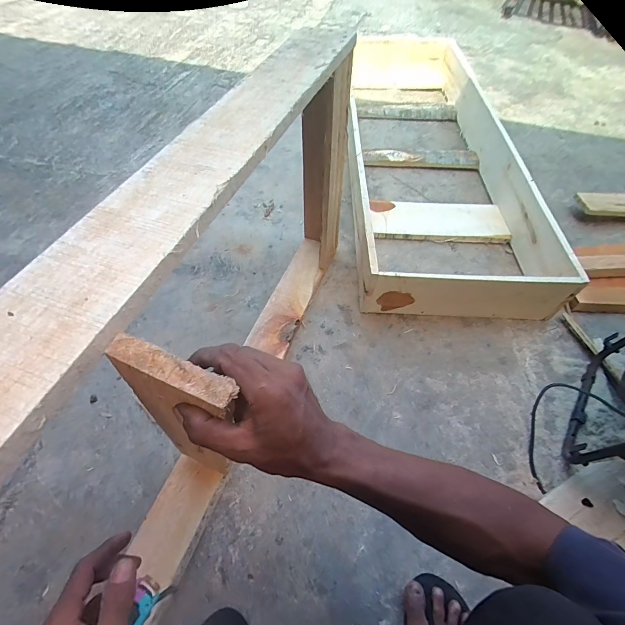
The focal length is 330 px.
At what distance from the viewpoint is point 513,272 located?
896 mm

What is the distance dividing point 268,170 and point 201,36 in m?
1.12

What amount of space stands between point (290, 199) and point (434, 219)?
17.83 inches

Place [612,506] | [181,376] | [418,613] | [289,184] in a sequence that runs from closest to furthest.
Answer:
1. [181,376]
2. [418,613]
3. [612,506]
4. [289,184]

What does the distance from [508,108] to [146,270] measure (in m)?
1.68

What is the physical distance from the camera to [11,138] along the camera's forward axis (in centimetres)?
116.5

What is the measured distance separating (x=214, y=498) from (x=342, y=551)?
23.7 centimetres

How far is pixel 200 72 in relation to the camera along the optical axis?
1.49 meters

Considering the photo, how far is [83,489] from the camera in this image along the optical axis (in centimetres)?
60.6

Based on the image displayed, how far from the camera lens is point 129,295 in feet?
0.82

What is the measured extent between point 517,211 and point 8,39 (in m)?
2.33

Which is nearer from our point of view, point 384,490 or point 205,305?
point 384,490

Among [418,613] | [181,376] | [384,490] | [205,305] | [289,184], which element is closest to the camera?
[181,376]

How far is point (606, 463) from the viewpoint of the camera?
623mm

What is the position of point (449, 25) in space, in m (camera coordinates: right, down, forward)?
(0.761, -1.591, 1.844)

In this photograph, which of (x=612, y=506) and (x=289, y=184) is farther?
(x=289, y=184)

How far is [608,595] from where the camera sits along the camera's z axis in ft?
0.77

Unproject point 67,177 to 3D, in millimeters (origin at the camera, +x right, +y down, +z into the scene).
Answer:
(-790, -436, 1073)

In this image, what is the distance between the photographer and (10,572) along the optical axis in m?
0.54

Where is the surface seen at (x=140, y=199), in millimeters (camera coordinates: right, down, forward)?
(-162, -106, 314)

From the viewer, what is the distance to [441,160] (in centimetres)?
114.8

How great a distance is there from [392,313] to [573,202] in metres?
0.74
